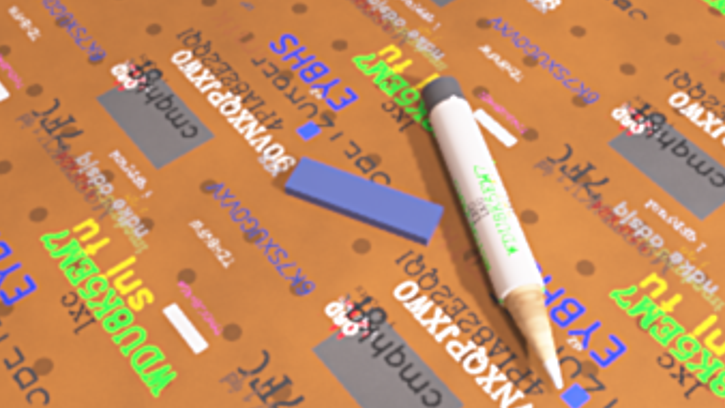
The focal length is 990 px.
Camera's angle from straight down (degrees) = 36
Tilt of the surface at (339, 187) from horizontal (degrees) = 0
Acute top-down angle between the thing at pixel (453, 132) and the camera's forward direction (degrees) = 15
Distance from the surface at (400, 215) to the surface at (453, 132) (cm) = 4
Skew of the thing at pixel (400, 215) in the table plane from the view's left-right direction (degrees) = 24
